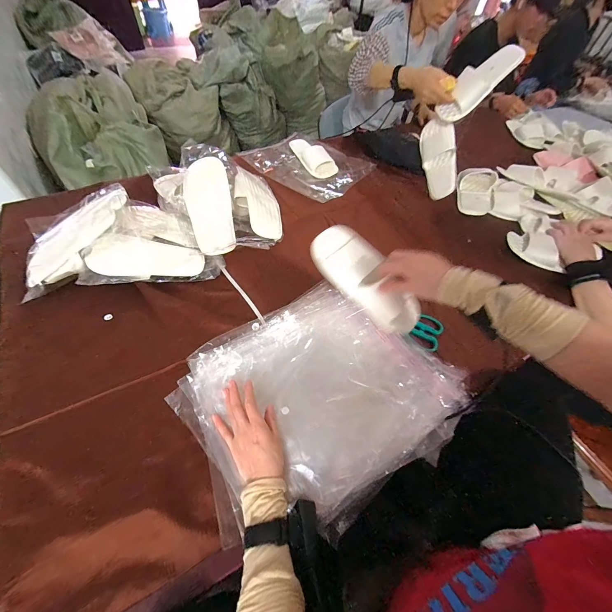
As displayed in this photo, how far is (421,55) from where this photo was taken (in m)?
1.120

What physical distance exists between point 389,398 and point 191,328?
425 millimetres

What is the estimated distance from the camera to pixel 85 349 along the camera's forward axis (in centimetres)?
55.3

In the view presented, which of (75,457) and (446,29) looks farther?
(446,29)

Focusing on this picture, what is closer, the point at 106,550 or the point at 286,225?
the point at 106,550

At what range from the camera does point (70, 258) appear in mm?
580

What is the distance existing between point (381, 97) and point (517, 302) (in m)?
1.190

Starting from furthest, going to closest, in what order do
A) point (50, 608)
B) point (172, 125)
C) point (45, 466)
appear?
point (172, 125) > point (45, 466) > point (50, 608)

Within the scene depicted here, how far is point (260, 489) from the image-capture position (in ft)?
1.307

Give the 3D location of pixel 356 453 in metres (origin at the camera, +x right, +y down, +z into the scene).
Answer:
(0.083, 0.243, 0.462)

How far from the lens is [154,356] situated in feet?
1.877

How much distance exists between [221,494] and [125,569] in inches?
5.70

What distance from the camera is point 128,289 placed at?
0.613m

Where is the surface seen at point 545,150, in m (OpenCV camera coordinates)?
(0.953, -0.617, 1.120)

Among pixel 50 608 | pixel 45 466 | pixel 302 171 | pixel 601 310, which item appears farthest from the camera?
pixel 302 171

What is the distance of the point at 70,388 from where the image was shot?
504 millimetres

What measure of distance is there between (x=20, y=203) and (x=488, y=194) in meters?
1.357

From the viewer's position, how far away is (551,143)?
111.6cm

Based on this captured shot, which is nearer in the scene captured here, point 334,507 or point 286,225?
point 334,507

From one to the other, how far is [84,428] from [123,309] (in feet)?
0.795

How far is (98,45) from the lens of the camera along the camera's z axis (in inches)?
68.19

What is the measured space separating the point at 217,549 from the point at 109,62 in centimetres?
259.9

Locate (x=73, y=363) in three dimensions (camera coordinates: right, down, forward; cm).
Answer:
(-44.1, 10.9, 53.3)
